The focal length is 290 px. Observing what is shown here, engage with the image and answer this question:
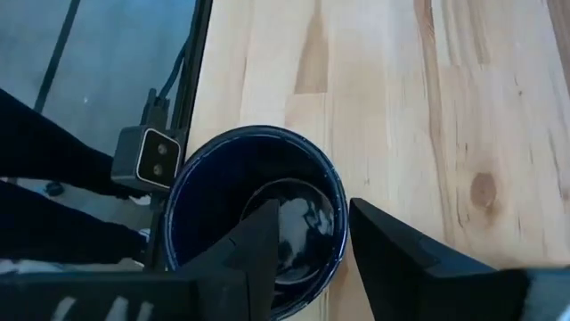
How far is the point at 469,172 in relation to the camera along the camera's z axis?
21.7 centimetres

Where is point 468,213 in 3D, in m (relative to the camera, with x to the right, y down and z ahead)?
(0.130, 0.037, 0.210)

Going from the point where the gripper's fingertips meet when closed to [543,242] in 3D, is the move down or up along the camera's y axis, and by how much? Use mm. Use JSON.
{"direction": "down", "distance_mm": 36}

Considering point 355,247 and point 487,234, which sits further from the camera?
point 487,234

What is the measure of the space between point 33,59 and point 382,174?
229.1cm

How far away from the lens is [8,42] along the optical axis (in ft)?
5.99

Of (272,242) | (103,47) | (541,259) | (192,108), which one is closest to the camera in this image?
(272,242)

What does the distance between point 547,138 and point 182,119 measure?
12.07 inches

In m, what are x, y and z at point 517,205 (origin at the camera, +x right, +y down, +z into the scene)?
(0.162, 0.031, 0.204)

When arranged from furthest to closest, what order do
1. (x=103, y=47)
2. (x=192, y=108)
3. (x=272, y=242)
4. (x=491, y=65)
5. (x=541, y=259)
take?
1. (x=103, y=47)
2. (x=192, y=108)
3. (x=491, y=65)
4. (x=541, y=259)
5. (x=272, y=242)

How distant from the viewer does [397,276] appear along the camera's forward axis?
0.07 m

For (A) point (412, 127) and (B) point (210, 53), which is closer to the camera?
(A) point (412, 127)

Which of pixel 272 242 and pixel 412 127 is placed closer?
pixel 272 242

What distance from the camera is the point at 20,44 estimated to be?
179.5cm

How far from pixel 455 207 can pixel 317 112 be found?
0.13 m

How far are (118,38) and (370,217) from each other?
1.93m

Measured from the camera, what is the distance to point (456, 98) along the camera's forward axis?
0.23m

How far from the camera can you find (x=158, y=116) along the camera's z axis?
0.845 ft

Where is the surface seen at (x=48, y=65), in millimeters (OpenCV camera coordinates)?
(-1419, -569, 1675)

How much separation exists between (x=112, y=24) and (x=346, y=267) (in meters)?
1.97

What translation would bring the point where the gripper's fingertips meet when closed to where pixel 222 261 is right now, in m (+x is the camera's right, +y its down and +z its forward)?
(-0.025, 0.002, -0.049)

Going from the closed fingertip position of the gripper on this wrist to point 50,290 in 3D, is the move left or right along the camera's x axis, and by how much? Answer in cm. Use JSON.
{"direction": "left", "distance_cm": 3.9}

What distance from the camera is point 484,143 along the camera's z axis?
8.68 inches

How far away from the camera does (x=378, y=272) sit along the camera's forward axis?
7.9 centimetres

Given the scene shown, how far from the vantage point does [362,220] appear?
0.297 feet

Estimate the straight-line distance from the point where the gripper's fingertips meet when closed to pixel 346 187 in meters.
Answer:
0.13

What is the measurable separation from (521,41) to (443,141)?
10.9cm
